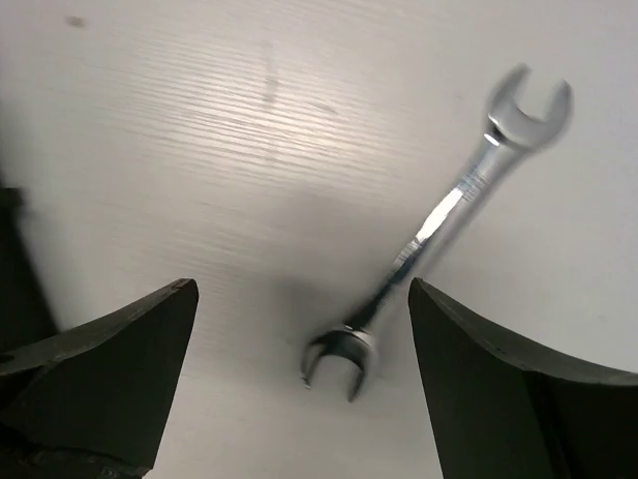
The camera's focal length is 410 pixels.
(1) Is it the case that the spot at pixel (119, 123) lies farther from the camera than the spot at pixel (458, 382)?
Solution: yes
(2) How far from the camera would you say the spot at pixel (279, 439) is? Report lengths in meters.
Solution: 0.259 m
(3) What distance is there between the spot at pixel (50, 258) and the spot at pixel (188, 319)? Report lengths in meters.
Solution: 0.150 m
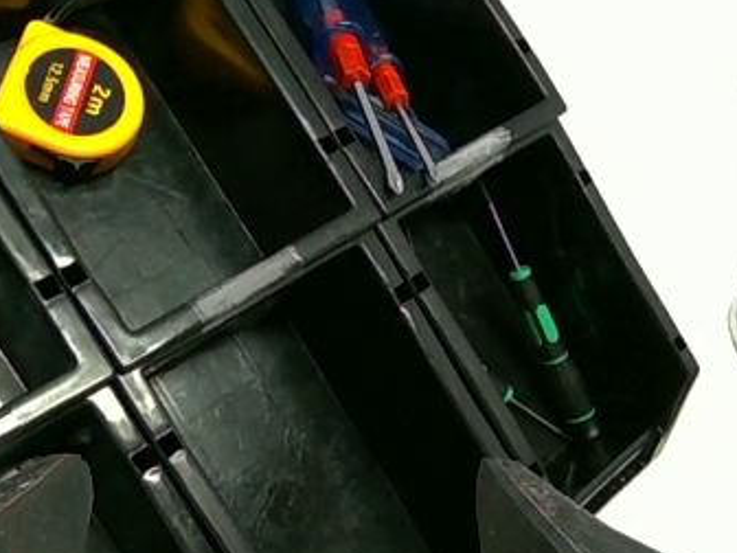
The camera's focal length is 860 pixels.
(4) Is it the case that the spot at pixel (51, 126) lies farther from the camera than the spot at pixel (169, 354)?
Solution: yes
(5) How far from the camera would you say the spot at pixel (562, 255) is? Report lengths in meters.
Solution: 0.426 m
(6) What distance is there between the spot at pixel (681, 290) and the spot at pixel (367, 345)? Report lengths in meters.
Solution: 0.260 m
